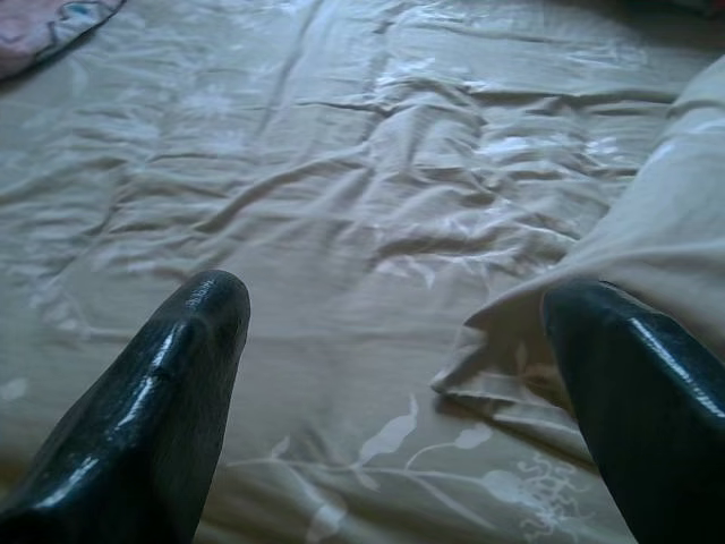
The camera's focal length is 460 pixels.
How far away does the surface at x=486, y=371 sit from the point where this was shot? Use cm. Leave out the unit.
37.8
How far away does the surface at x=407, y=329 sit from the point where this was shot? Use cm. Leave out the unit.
41.7
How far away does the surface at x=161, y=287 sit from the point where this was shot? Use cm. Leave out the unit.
44.0
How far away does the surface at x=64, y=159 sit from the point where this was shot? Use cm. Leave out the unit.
54.9
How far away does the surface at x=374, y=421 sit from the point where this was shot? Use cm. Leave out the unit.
36.2
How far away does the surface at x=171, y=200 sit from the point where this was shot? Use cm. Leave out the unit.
51.5
